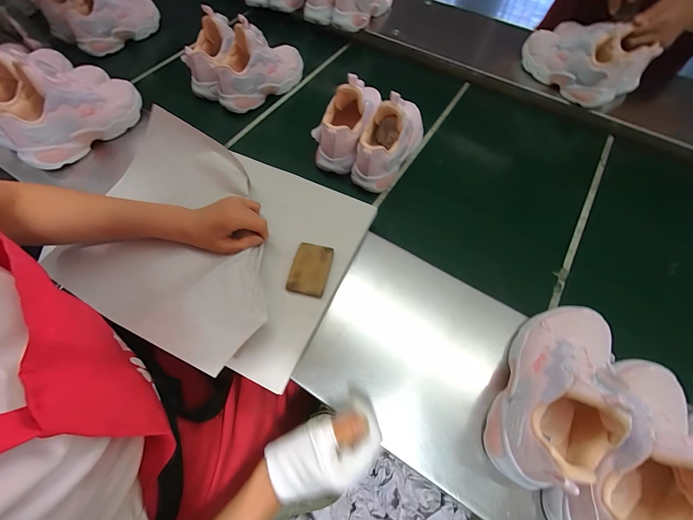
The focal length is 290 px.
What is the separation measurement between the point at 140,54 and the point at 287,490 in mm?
958

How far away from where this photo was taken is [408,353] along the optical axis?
46.32 inches

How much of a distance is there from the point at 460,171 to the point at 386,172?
1.073 meters

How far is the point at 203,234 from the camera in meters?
0.388

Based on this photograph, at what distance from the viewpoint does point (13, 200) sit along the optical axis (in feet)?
1.105

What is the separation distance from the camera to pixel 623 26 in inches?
20.53

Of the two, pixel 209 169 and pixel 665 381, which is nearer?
pixel 665 381

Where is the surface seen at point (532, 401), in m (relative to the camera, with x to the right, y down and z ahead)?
(0.184, 0.141, 0.291)

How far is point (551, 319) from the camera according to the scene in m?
0.361

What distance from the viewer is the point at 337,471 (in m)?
0.262

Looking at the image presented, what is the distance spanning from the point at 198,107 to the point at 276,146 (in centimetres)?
28.6

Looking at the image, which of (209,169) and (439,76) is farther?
(439,76)

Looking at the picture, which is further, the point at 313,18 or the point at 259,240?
the point at 313,18

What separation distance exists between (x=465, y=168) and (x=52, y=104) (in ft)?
4.510

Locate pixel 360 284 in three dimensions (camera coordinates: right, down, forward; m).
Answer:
(0.059, 0.108, 1.270)

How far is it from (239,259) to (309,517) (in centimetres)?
59.7

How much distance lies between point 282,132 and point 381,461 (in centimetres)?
101.0

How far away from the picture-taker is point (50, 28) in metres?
0.689

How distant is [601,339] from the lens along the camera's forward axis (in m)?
0.323

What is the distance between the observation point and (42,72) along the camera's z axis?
17.30 inches

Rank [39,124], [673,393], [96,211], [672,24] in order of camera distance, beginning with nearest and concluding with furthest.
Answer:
[673,393] < [96,211] < [39,124] < [672,24]

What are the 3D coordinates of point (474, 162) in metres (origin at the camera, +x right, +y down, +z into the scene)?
(0.562, -0.427, 1.285)

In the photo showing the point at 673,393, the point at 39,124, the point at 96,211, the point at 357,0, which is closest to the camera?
the point at 673,393
